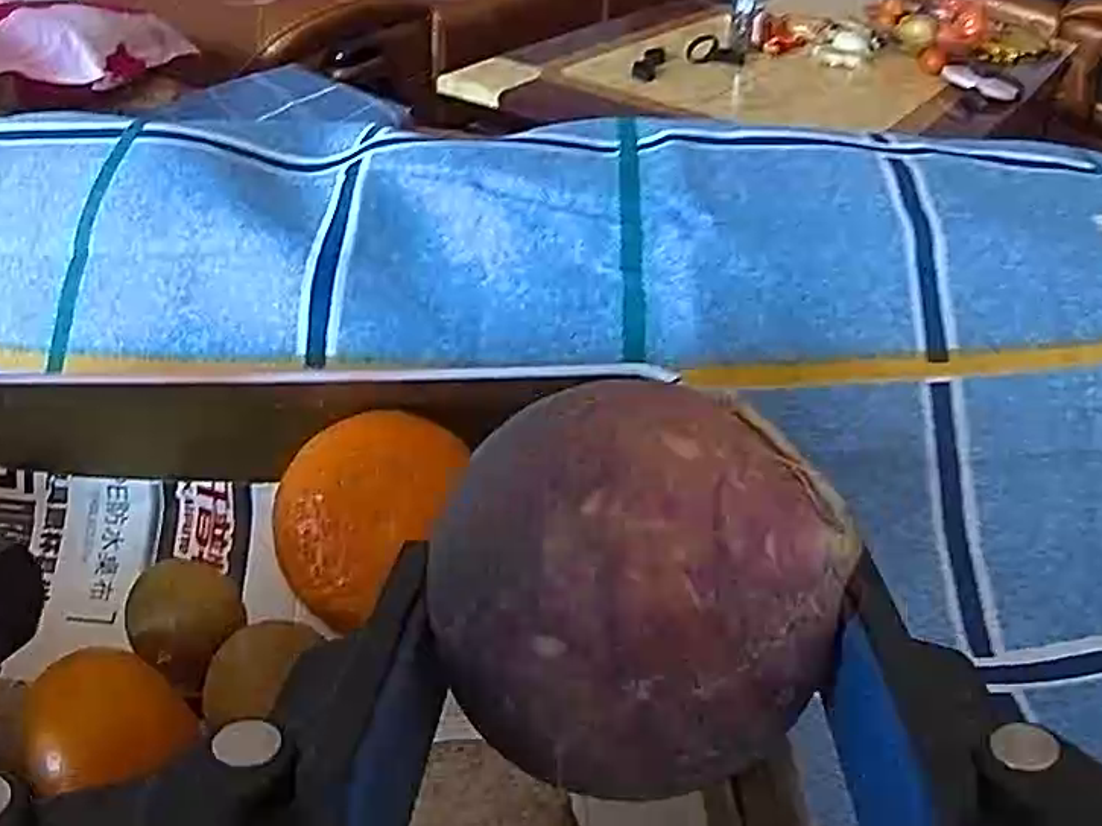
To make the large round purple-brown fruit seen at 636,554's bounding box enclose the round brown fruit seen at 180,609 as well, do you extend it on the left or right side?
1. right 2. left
2. left

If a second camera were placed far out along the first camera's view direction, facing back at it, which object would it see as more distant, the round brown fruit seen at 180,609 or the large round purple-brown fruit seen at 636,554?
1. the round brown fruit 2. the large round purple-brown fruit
2. the large round purple-brown fruit

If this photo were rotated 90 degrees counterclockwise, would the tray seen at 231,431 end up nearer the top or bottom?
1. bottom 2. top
1. bottom

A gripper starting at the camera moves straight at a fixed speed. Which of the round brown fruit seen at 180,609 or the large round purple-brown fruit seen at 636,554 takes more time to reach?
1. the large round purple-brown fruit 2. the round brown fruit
2. the round brown fruit

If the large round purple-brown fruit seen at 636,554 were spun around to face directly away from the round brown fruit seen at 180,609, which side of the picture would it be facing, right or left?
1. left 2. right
2. right

